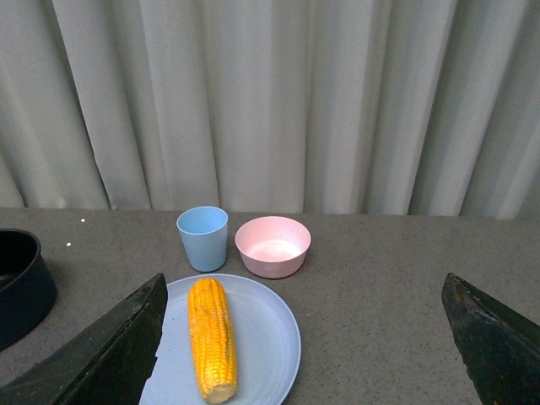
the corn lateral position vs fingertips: 77 millimeters to the left.
